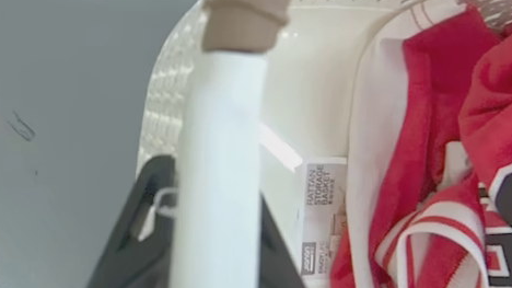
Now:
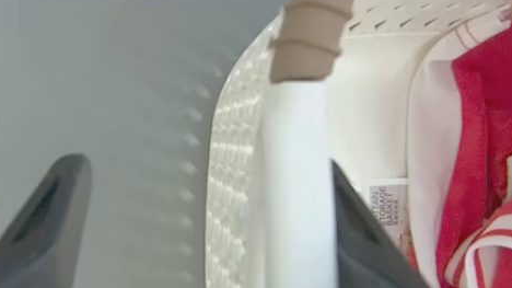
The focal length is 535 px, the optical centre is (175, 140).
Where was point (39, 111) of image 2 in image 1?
out of view
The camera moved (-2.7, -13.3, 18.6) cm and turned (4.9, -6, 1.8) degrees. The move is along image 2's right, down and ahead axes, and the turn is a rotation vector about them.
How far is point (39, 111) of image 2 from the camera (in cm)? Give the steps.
In image 1: out of view, so can't triangulate
Depth by eye ≈ 22.0 cm
